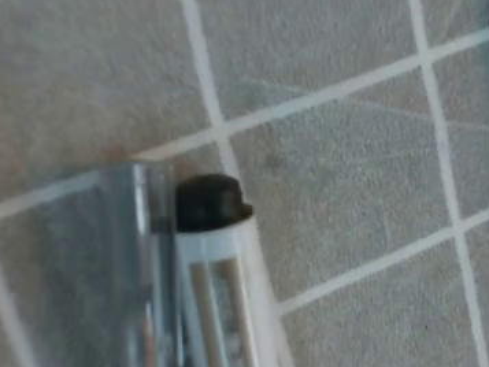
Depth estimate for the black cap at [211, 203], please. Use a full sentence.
The estimated depth of the black cap at [211, 203] from the camera is 159mm.

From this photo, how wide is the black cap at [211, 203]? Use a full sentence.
Measured across, the black cap at [211, 203] comes to 13mm.

